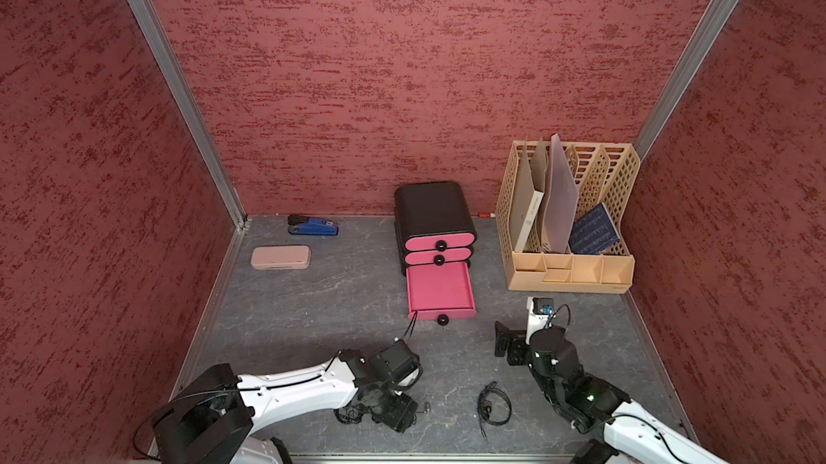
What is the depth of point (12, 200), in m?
0.539
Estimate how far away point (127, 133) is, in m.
0.765
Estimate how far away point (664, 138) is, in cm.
98.1
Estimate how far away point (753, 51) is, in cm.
73.0
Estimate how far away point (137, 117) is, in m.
0.791
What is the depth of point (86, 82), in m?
0.668
